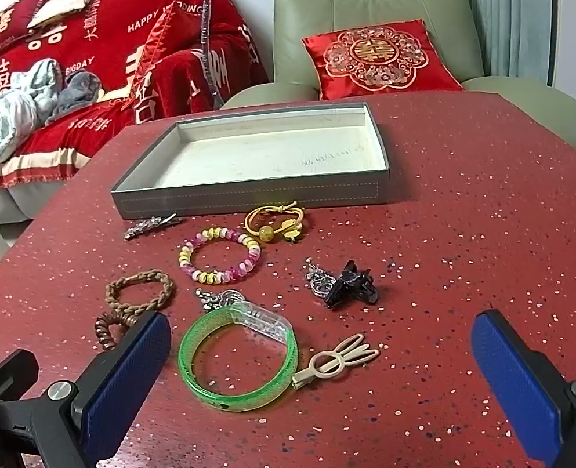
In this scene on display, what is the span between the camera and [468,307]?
8.65 inches

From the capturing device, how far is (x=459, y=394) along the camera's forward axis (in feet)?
0.565

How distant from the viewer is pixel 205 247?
315 mm

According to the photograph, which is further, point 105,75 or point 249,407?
point 105,75

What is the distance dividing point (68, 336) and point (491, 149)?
504 mm

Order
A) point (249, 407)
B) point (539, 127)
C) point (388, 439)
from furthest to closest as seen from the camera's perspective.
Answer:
1. point (539, 127)
2. point (249, 407)
3. point (388, 439)

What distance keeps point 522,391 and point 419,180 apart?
1.033 feet

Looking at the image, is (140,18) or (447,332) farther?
(140,18)

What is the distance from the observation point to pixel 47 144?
3.509 feet

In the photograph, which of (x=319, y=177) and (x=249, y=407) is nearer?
(x=249, y=407)

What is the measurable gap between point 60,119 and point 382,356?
149.6cm

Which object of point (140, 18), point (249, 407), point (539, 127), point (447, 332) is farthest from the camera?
point (140, 18)

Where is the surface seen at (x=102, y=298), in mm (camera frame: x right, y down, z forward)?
(-160, 57, 275)

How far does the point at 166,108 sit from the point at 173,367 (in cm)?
88.3

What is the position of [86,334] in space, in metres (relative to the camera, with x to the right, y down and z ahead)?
(-0.161, 0.082, 0.244)

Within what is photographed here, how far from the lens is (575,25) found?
2.490 ft

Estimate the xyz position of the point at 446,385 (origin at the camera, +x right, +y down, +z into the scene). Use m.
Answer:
(0.089, 0.089, 0.178)

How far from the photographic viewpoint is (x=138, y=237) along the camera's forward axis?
1.119 ft

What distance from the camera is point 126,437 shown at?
174mm

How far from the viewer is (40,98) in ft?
4.014

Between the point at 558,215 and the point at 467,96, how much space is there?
38.6 cm

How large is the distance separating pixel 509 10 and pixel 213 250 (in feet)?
4.198

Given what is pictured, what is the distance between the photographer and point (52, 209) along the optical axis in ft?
1.412
